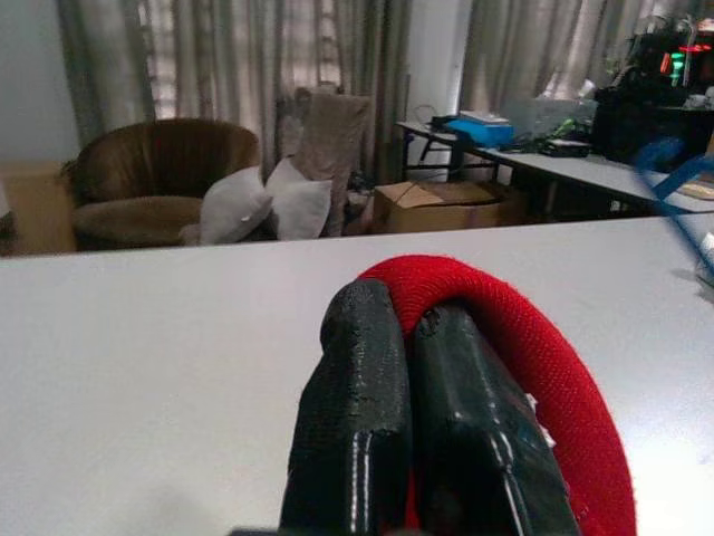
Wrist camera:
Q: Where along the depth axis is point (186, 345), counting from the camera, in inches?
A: Somewhere near 15.9in.
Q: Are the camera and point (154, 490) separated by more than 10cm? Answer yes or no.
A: Yes.
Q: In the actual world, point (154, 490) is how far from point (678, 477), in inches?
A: My estimate is 12.9in.
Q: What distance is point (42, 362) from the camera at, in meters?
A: The depth is 0.380m.
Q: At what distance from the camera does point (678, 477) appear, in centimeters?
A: It's roughly 29.4cm from the lens.
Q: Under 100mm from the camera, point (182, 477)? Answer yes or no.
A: No.
